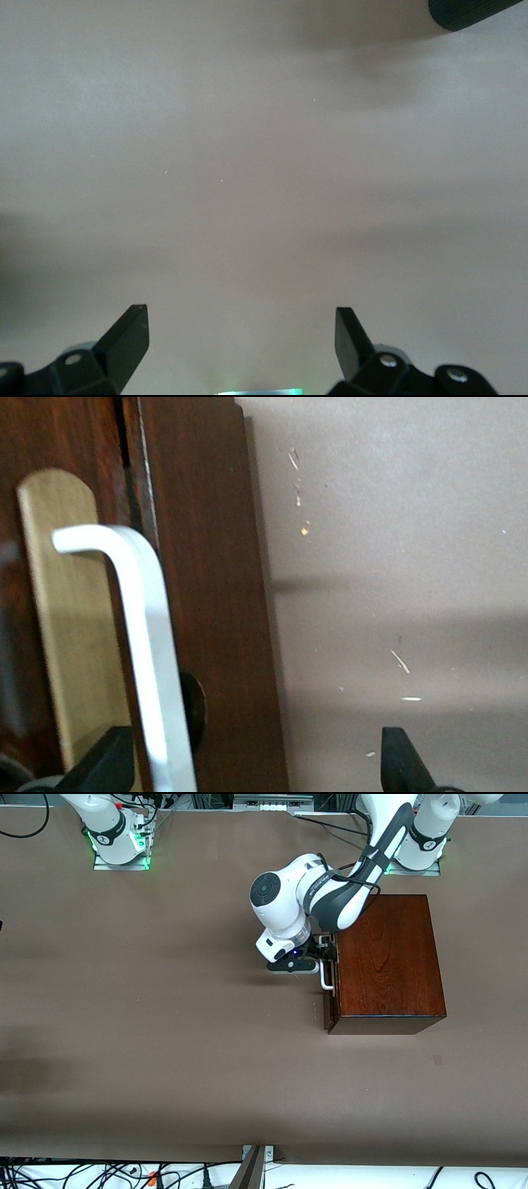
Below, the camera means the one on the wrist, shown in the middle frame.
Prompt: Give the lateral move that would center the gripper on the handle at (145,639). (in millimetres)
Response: 33 millimetres to the left

